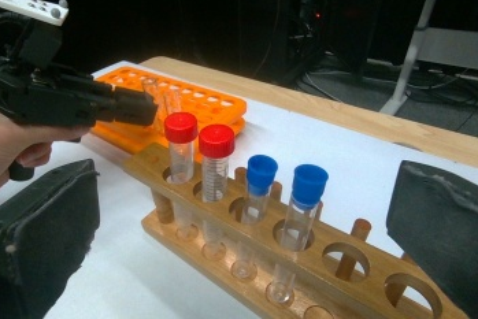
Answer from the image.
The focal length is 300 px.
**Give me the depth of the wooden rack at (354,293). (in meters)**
0.139

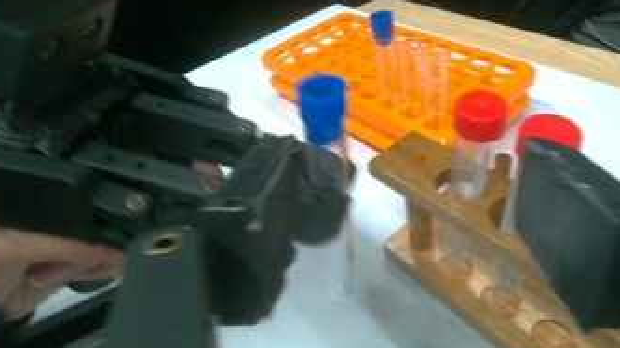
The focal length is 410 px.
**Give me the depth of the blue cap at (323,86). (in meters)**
0.130

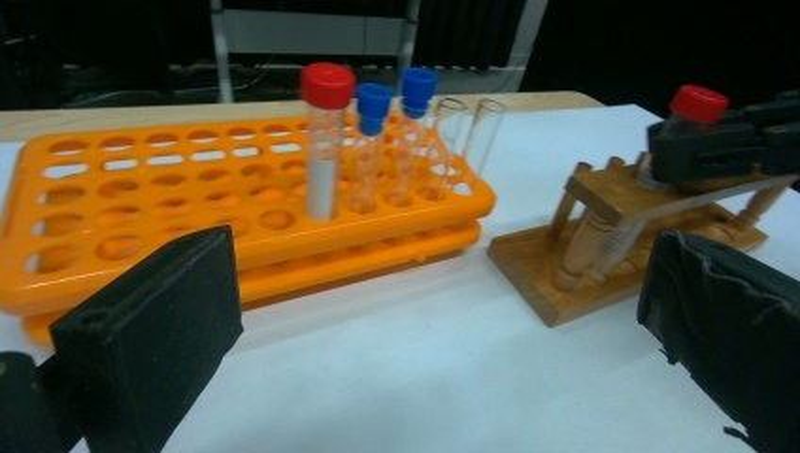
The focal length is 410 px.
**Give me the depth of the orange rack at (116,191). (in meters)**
0.210

